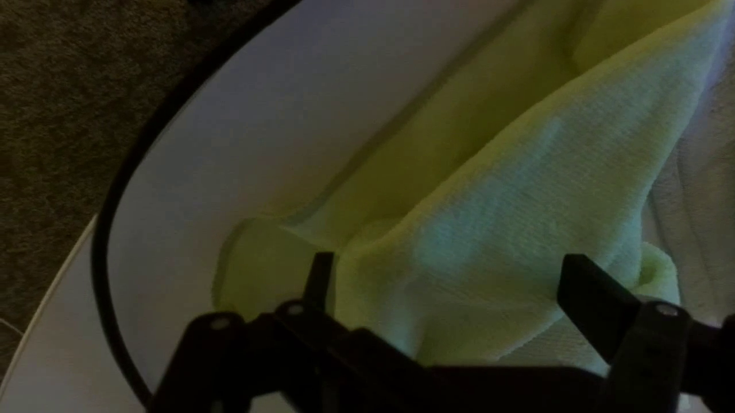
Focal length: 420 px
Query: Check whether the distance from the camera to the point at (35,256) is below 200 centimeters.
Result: Yes.
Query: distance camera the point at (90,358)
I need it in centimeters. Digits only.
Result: 20.3
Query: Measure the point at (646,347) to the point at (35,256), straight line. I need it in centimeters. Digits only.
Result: 121.5
